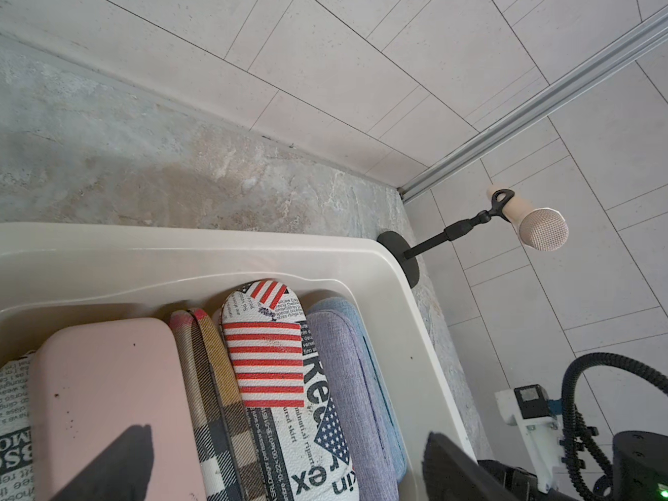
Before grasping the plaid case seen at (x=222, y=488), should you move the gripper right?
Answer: no
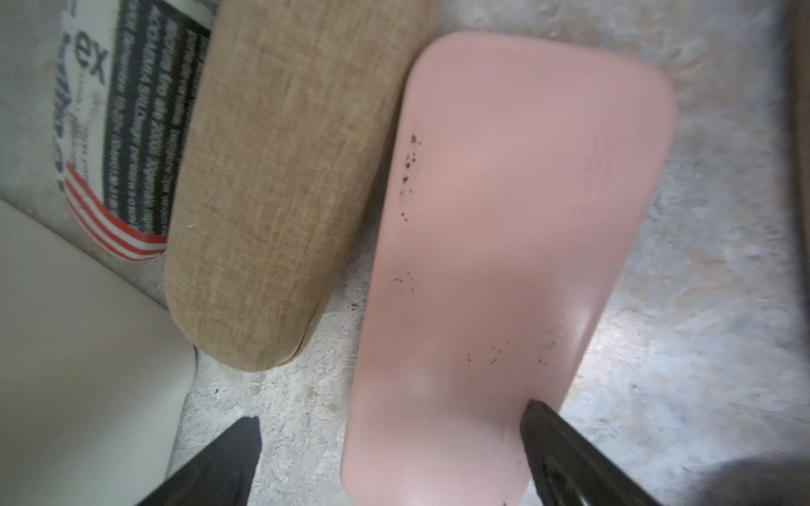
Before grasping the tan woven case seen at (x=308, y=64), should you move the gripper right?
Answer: no
